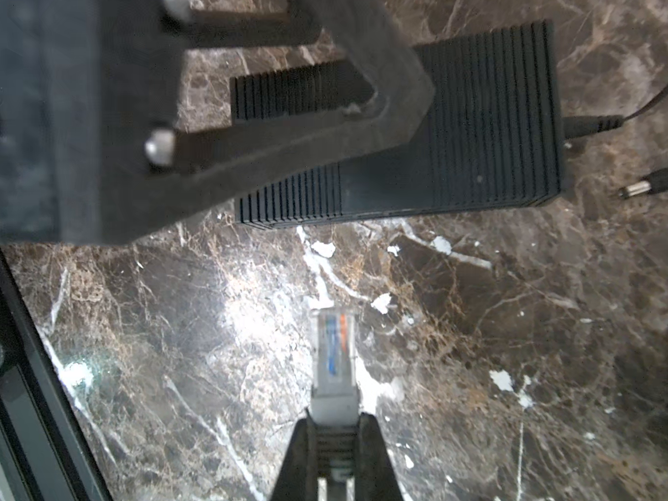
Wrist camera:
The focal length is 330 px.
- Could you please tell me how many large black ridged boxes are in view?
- There is one large black ridged box.
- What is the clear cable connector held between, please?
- The gripper's dark fingers
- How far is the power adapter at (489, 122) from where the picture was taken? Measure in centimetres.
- 13.2 centimetres
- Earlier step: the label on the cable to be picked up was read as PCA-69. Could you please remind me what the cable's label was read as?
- The cable's label was read as PCA-69.
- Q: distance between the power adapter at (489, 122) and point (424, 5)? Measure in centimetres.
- 7.7 centimetres
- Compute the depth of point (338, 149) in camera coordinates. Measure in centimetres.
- 8.2 centimetres
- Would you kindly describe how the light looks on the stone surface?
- Bright, with a glaring reflection
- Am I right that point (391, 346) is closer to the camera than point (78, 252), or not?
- Yes
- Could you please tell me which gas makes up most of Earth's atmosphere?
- Nitrogen
